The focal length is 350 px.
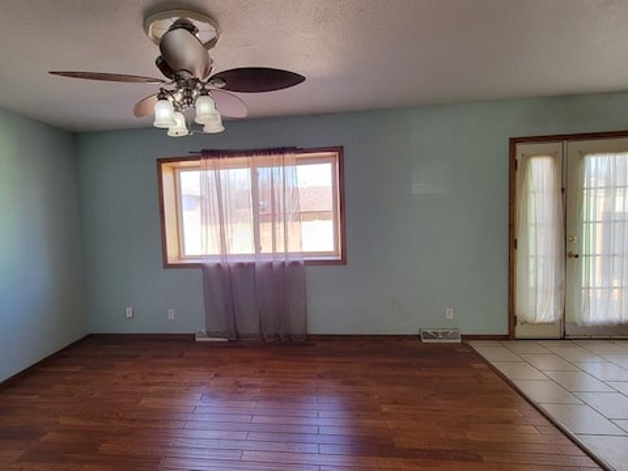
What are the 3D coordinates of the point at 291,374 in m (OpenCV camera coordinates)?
(-0.21, 1.20, 3.01)

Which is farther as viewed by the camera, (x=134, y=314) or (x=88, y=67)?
(x=134, y=314)

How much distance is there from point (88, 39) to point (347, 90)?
1930mm

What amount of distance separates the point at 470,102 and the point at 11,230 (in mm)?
4486

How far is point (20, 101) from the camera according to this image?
2.63m

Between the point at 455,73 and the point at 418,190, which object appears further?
the point at 418,190

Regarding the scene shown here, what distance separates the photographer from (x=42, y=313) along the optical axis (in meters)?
3.19

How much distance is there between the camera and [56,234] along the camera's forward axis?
3420mm

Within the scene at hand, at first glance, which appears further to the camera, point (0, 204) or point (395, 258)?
point (395, 258)

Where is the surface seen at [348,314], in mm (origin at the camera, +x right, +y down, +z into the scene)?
(350, 849, 3844)

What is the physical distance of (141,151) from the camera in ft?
12.2

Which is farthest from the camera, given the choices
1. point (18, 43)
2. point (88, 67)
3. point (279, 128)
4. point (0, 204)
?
point (279, 128)

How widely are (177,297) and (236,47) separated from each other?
278cm

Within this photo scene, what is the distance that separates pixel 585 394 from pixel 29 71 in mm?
4450

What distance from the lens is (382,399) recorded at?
2.64 m

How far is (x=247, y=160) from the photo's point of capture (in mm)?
3620

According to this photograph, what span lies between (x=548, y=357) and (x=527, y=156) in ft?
6.19

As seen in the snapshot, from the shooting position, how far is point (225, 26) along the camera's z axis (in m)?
1.81

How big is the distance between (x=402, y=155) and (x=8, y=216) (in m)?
3.77

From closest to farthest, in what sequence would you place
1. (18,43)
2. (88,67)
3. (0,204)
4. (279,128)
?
(18,43)
(88,67)
(0,204)
(279,128)

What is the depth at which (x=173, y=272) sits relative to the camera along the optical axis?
3827mm

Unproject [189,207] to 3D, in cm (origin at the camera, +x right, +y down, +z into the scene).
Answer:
(-145, -32, 389)

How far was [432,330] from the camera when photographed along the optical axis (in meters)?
3.83
